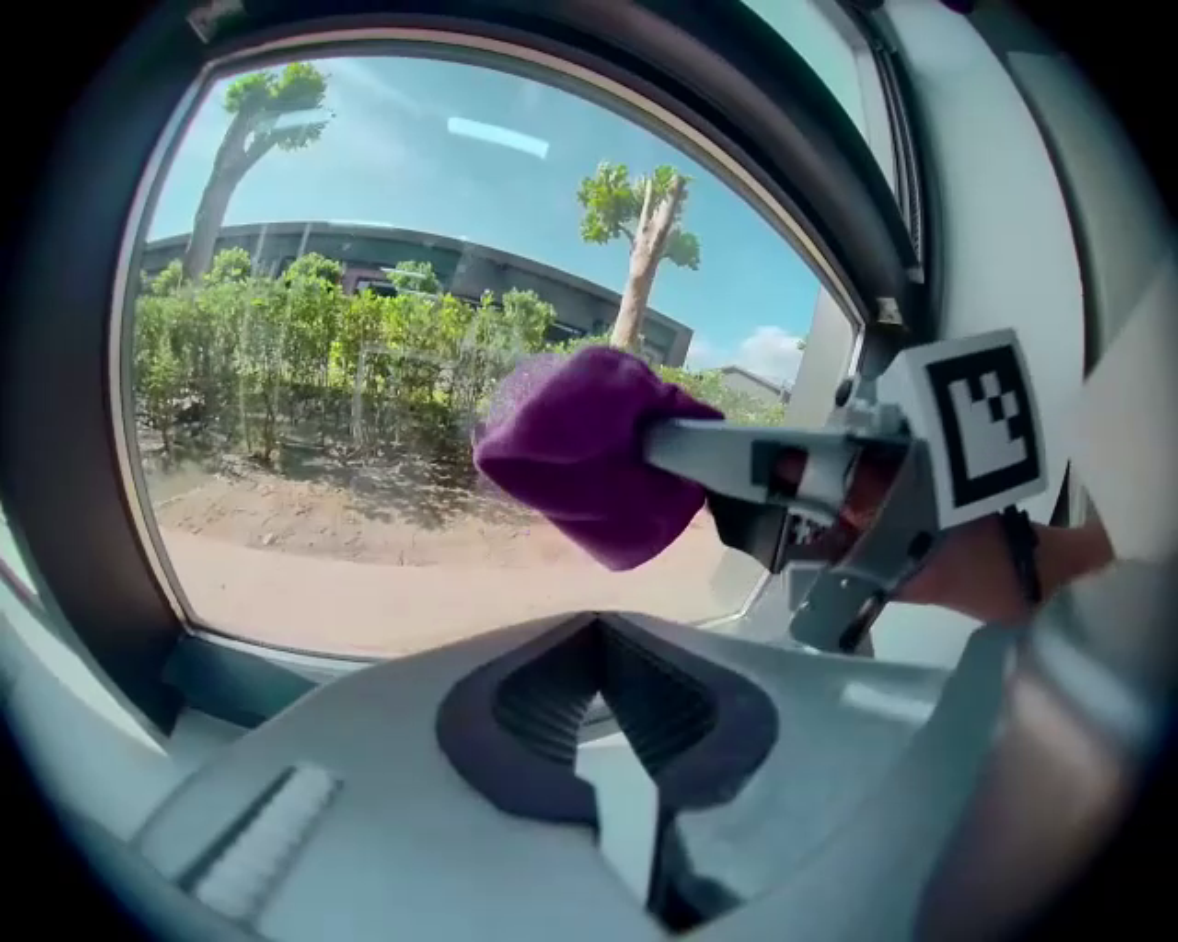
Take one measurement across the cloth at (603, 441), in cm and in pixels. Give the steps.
True span ≈ 9.0 cm
Edges: (547, 517), (654, 374)
Apparent span = √((654 - 547)² + (517 - 374)²) = 179 px
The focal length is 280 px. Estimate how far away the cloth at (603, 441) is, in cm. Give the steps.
Distance from the camera = focal length · true span / apparent span = 280 · 9.0 / 179 = 14.1 cm
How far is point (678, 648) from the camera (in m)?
0.073
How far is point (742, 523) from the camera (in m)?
0.160
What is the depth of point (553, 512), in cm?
13.7
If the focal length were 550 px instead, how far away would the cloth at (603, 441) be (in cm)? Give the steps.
Distance from the camera = focal length · true span / apparent span = 550 · 9.0 / 179 = 27.7 cm
